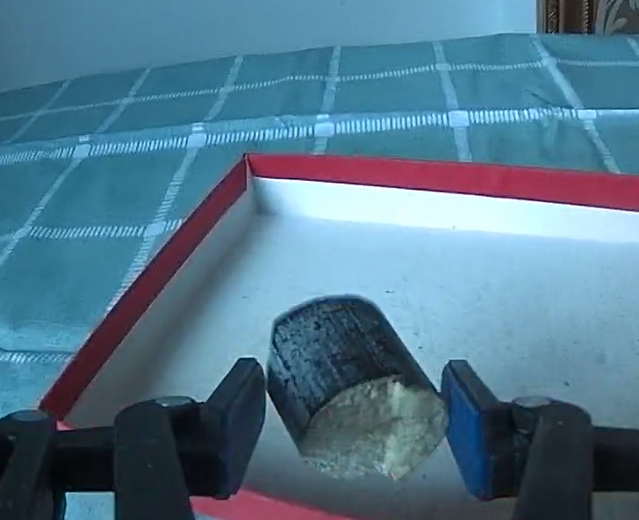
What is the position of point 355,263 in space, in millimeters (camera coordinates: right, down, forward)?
(17, 1, 309)

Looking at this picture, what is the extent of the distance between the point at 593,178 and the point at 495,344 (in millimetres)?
98

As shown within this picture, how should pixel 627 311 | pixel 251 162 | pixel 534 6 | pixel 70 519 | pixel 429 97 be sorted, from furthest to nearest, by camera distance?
pixel 534 6 > pixel 429 97 > pixel 251 162 > pixel 627 311 > pixel 70 519

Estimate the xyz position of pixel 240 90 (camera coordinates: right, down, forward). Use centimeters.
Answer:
(-6.6, -13.9, 52.4)

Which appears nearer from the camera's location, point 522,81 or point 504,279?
point 504,279

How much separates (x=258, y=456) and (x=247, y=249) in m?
0.128

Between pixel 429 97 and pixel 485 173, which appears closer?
pixel 485 173

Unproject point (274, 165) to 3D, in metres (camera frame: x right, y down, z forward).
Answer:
(-0.024, -0.049, 0.341)

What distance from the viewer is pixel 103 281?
330mm

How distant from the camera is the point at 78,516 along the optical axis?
21.5cm

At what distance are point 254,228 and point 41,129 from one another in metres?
0.287

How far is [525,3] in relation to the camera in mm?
755

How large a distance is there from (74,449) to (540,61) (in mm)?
502

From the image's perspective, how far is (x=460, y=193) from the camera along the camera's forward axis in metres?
0.312

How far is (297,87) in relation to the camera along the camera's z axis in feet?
1.681

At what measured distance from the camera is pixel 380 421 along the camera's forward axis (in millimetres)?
134

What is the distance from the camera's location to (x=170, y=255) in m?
0.287

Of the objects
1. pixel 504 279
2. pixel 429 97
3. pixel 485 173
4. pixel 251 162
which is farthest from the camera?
pixel 429 97

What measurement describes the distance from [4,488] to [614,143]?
0.397 metres

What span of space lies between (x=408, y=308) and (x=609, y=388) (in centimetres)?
9.2

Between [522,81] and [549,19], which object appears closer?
[522,81]

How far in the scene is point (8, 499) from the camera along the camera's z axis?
7.2 centimetres

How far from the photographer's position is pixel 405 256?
1.008 ft
